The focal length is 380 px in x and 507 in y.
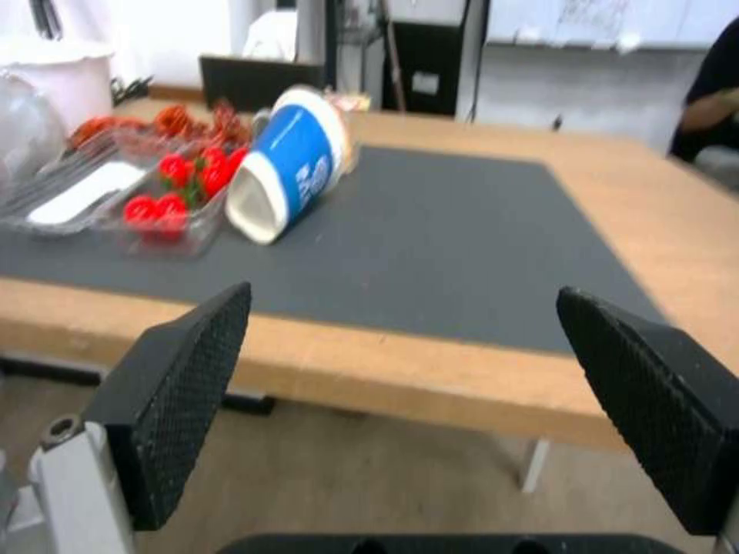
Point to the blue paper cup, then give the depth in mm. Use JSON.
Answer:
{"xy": [289, 173], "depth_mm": 311}

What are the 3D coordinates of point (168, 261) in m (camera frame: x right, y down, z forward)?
(-0.157, -0.011, 0.289)

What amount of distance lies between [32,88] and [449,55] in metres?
2.42

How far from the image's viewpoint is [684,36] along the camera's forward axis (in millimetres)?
2139

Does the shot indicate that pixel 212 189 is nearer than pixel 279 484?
Yes

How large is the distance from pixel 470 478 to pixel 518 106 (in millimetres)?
2192

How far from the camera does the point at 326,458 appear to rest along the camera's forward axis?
3.420 ft

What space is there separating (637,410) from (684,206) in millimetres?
437

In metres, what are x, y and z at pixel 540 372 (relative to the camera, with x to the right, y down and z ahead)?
(0.096, 0.039, 0.209)

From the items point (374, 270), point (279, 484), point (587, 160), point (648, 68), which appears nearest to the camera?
point (374, 270)

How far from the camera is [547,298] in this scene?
0.26m

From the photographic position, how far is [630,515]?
94.8 cm

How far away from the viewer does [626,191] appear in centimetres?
43.8

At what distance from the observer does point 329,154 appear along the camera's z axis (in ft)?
1.17

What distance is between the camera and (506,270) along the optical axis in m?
0.29

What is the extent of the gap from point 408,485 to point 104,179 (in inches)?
34.45

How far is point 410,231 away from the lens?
0.34 metres

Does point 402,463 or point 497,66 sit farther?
point 497,66
